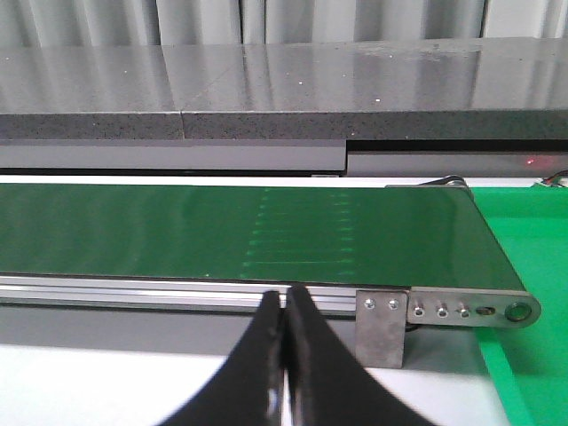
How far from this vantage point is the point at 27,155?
2.136 ft

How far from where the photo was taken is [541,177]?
1.926 ft

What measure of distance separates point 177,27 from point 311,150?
78.0 cm

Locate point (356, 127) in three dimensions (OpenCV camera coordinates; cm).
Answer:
(9.7, -9.7, 56.5)

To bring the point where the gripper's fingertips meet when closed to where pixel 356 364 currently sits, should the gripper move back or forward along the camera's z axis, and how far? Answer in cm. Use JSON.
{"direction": "back", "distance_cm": 3.9}

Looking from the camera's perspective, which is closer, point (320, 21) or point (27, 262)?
point (27, 262)

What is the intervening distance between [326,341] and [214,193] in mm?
345

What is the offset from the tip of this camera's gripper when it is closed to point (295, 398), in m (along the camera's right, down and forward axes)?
(0.000, 0.008, -0.027)

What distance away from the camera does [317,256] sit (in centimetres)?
32.4

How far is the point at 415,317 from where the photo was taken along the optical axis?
11.39 inches

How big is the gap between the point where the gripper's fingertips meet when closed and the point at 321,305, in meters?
0.190

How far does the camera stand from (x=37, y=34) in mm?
1252

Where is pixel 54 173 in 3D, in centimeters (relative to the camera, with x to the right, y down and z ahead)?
(-34.0, -4.4, 66.0)

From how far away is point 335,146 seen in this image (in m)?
0.594

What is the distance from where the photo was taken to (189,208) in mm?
396

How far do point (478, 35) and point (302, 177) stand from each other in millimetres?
781

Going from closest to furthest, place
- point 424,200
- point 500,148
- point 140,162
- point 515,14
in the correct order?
point 424,200, point 500,148, point 140,162, point 515,14

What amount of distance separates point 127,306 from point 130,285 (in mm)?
21

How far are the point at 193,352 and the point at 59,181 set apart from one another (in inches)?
15.94

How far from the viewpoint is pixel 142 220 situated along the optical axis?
0.380m

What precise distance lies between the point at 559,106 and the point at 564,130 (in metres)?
0.030

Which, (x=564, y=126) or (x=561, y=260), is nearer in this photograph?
(x=561, y=260)

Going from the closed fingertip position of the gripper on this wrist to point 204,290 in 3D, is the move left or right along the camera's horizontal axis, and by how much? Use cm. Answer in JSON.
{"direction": "left", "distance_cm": 5.6}

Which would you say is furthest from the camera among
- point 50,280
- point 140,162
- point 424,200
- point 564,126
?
point 140,162

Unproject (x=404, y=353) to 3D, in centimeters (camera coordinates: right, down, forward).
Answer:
(9.2, 11.3, 32.9)

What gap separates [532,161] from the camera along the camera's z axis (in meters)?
0.580

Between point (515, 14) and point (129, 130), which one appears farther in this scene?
point (515, 14)
